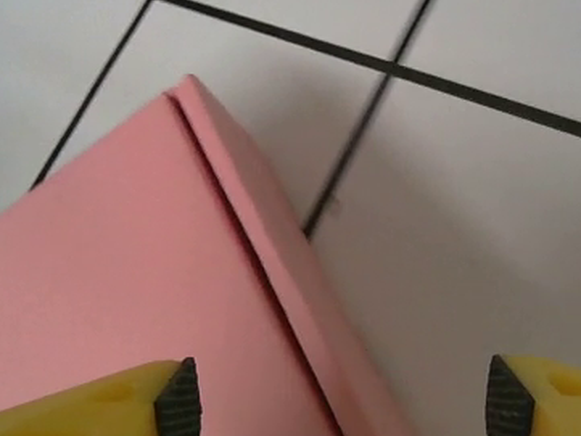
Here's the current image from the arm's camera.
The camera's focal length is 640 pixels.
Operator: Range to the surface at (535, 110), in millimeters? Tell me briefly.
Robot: Relative to the camera, the surface at (535, 110) sits at a depth of 162 millimeters.
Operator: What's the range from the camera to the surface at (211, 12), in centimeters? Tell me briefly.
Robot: The surface at (211, 12) appears at a camera distance of 21.5 centimeters.
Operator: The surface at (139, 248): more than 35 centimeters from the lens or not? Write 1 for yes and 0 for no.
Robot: 0
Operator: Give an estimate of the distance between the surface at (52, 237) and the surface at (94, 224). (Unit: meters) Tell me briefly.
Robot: The surface at (94, 224) lies at a distance from the surface at (52, 237) of about 0.012 meters.
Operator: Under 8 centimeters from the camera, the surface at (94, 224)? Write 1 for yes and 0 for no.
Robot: 0
